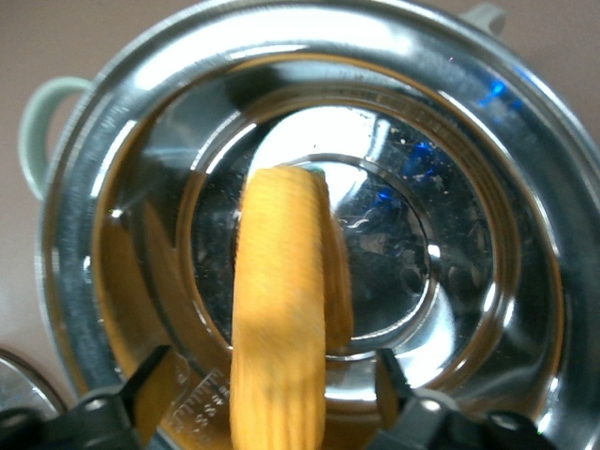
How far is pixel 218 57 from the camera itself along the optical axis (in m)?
0.144

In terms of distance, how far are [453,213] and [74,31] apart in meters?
0.334

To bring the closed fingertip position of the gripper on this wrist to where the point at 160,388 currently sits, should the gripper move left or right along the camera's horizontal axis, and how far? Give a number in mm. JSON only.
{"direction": "left", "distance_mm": 42}

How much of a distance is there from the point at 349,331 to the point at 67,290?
16.3cm

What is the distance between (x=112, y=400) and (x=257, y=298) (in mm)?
60

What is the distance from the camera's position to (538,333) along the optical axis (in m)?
0.158

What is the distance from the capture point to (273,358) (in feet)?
0.465

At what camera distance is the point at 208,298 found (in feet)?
0.805

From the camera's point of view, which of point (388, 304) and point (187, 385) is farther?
point (388, 304)

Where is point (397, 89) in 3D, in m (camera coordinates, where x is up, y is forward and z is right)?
(0.060, 0.160, 0.042)

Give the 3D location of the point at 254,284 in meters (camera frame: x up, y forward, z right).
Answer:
(-0.024, 0.149, -0.020)

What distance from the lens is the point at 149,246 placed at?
0.684 ft

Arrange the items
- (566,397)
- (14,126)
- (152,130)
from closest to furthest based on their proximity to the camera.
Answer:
1. (566,397)
2. (152,130)
3. (14,126)

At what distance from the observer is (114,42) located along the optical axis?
293mm

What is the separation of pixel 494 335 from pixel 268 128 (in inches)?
6.86

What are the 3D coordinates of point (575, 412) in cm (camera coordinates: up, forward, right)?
(-7.1, 13.6, 10.3)

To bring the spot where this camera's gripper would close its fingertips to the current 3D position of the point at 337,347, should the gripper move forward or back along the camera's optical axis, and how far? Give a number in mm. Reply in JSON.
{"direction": "forward", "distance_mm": 80}

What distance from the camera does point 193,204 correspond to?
0.230 meters

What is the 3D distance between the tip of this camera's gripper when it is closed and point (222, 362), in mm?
80

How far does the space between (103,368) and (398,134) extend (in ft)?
0.666

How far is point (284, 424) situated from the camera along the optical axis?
0.139 metres

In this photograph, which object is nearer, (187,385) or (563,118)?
(563,118)

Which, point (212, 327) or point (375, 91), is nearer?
point (375, 91)

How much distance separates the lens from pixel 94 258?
0.176 m

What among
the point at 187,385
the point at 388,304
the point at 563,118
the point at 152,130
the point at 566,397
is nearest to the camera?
the point at 563,118

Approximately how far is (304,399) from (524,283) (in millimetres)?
116

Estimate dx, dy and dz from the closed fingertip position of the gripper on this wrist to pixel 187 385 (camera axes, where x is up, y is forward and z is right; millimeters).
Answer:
(-29, 36, -53)
